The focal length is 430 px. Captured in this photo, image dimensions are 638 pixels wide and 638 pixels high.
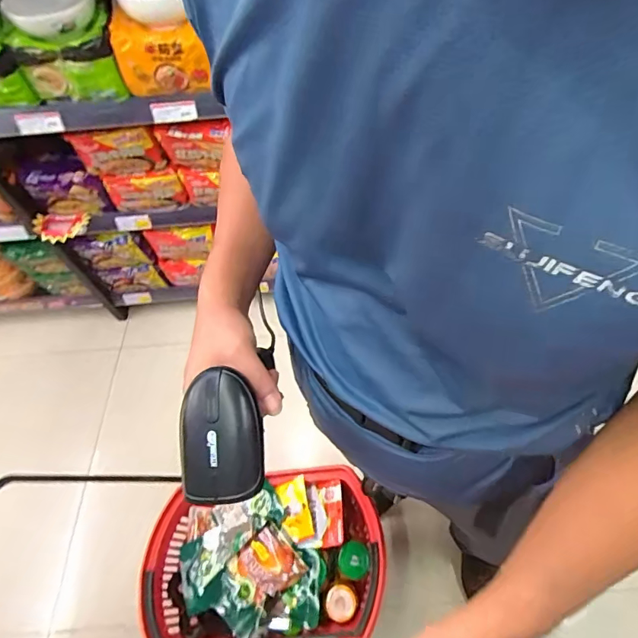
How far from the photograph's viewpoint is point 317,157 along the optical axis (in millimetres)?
243

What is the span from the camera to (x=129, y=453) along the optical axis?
4.525ft

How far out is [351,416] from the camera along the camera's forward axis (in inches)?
15.04

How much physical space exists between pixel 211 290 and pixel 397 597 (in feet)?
3.394

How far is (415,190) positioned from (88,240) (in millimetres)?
1281

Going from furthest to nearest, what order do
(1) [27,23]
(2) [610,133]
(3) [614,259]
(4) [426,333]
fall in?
1. (1) [27,23]
2. (4) [426,333]
3. (3) [614,259]
4. (2) [610,133]

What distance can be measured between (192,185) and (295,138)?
91.1 cm

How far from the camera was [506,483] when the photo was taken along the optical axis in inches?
15.54

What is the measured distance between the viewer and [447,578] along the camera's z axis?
1.072 m

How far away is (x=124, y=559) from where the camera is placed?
4.337ft

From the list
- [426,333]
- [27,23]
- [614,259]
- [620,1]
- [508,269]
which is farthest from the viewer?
[27,23]

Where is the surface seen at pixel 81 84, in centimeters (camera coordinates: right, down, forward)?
(-47.6, -47.6, 86.9)

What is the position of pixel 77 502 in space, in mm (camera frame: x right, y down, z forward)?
(-641, 484, 1225)

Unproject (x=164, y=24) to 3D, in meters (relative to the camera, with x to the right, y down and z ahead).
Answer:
(-0.298, -0.570, 0.815)

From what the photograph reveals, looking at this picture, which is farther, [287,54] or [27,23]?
[27,23]

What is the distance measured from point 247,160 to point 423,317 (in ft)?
0.539

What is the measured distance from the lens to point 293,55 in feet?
0.708

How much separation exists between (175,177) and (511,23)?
3.538 feet

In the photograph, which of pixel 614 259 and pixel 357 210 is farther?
pixel 357 210

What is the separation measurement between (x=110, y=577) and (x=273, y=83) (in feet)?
4.742

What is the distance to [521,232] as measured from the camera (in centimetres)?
18.6

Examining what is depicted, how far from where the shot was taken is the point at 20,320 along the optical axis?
1617mm

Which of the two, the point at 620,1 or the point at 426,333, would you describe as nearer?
the point at 620,1
